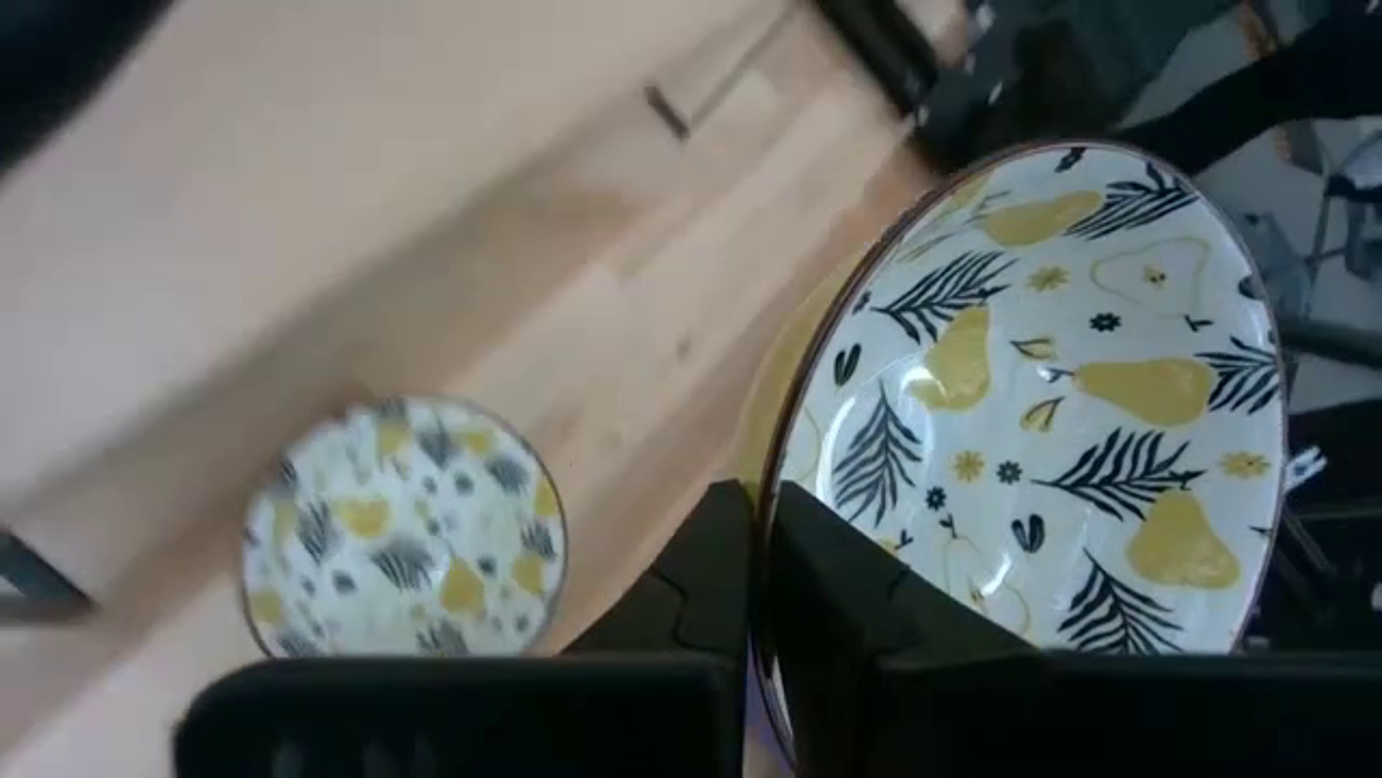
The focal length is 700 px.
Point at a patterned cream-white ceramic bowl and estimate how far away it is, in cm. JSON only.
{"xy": [404, 532], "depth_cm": 31.9}
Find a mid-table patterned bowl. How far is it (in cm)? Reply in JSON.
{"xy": [1033, 418], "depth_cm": 15.2}
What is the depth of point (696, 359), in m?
0.431
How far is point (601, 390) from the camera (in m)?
0.394
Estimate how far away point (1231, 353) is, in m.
0.143
